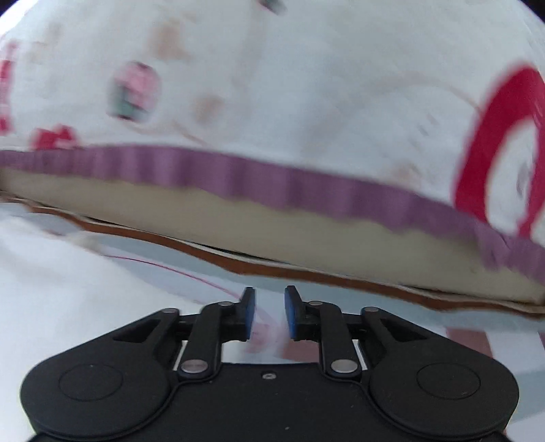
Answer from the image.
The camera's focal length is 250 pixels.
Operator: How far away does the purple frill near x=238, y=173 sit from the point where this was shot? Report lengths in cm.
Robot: About 24.5 centimetres from the camera.
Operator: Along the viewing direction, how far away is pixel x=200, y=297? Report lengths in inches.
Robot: 9.8 inches, roughly.
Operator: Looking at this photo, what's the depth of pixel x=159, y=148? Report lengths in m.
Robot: Roughly 0.248 metres from the viewpoint.
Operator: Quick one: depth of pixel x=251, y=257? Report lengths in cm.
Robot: The camera is 30.2 centimetres from pixel x=251, y=257.
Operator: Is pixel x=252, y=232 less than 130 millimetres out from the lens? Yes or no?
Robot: No
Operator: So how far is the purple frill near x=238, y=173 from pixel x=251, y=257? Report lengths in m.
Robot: Looks like 0.105 metres.
